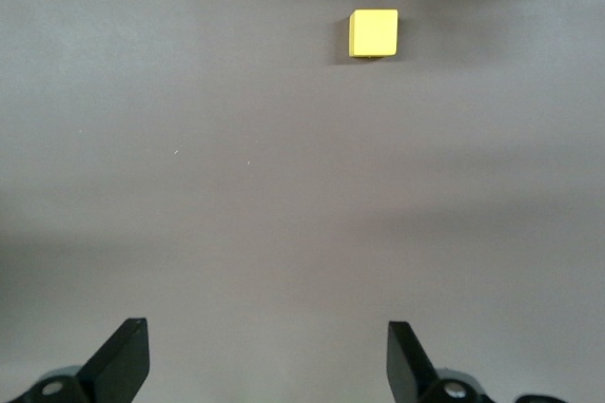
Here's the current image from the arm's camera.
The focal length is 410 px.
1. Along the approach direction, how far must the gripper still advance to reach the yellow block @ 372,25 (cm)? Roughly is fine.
33 cm
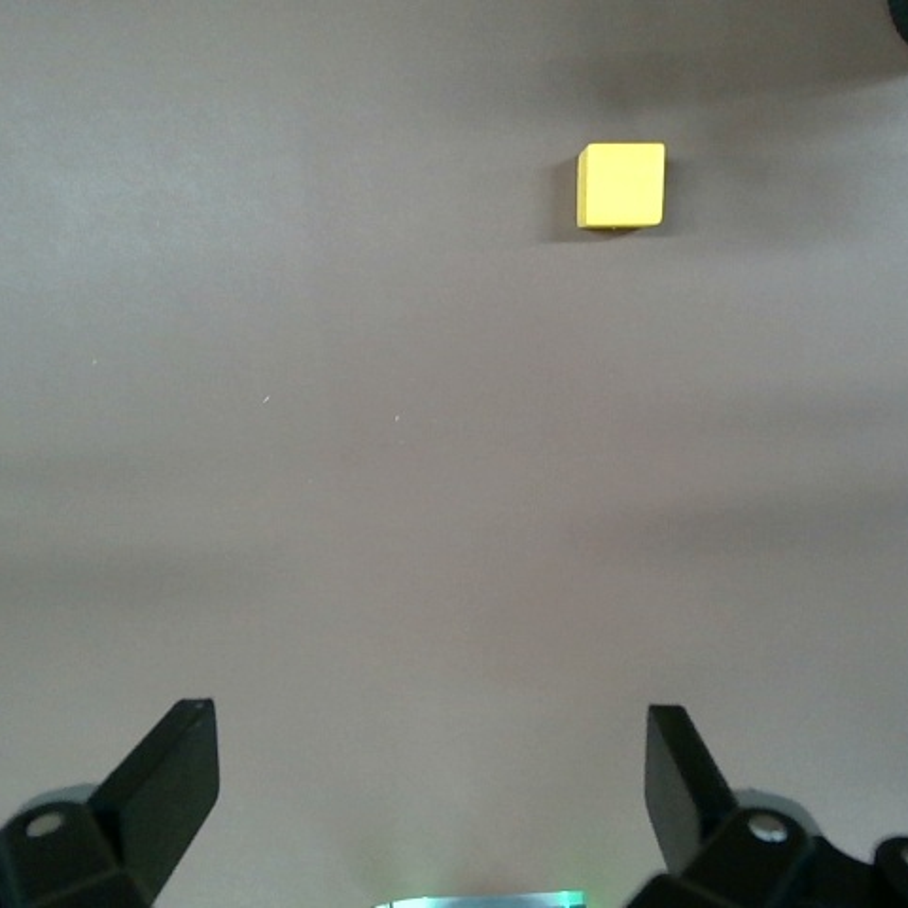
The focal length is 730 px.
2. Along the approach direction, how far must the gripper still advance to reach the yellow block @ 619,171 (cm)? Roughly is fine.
33 cm
